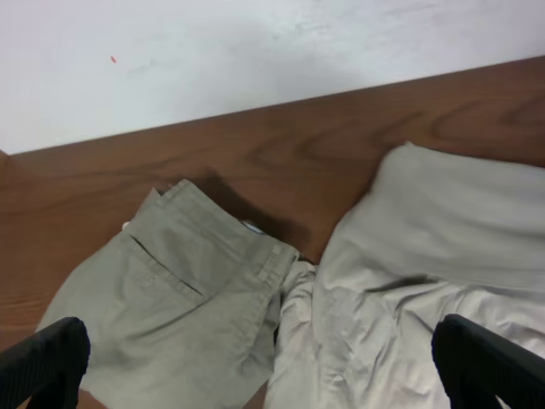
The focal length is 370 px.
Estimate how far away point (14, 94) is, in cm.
61.1
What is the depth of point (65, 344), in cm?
8.5
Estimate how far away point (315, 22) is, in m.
0.509
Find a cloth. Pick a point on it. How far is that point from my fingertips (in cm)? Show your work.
Where the fingertips would meet: at (257, 335), depth ≈ 9.5 cm
Cloth: at (172, 294), depth ≈ 42.6 cm
Forward = object depth − fingertip depth = 42.6 − 9.5 = 33.1 cm
Right of the fingertips ≈ -10.2 cm
Down from the fingertips ≈ 7.0 cm
Straight-line distance = √(forward² + right² + down²) = √(33.1² + (-10.2)² + 7.0²) = 35.3 cm
